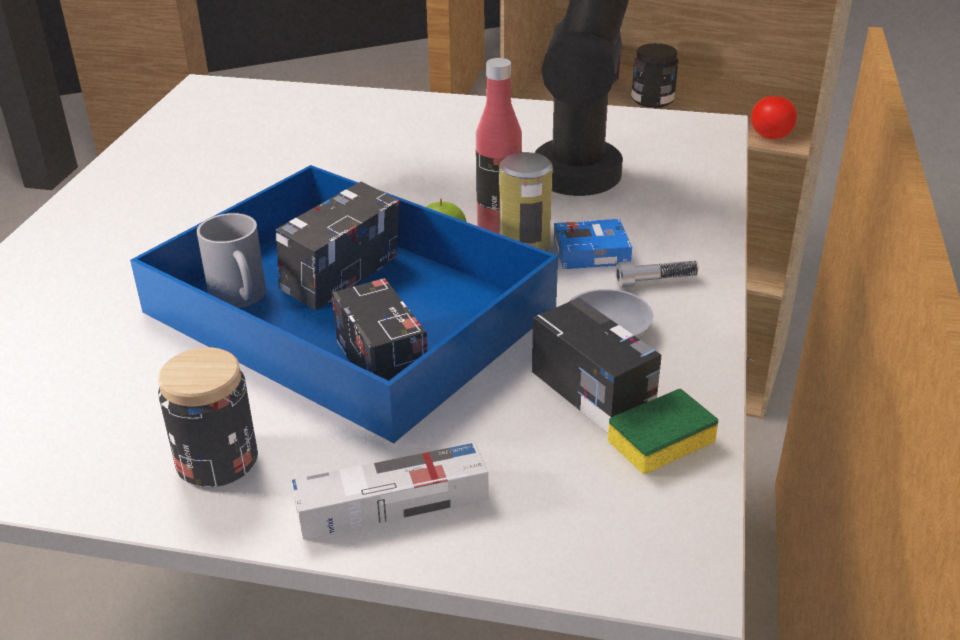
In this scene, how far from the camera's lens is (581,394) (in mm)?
1105

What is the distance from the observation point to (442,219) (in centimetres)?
131.6

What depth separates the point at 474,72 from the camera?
3.868m

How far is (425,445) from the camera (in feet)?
3.538

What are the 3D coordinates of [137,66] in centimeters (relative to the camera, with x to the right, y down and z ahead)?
(-98.3, -72.8, 304.0)

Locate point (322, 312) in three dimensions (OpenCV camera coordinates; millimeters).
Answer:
(-189, -9, 1270)

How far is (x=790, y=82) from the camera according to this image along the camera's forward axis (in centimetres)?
221.5

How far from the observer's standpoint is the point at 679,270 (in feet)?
4.293

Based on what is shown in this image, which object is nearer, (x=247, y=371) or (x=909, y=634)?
(x=909, y=634)

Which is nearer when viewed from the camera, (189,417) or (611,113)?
(189,417)

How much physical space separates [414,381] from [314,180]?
0.467 metres

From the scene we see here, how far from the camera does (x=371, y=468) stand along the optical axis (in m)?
0.999

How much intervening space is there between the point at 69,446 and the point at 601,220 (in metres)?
0.708

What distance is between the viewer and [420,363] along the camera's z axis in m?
1.070

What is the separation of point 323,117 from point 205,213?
341 millimetres

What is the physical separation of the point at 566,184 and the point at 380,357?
50.7 centimetres

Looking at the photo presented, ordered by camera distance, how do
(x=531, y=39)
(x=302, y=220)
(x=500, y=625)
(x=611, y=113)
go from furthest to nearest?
(x=531, y=39)
(x=500, y=625)
(x=611, y=113)
(x=302, y=220)
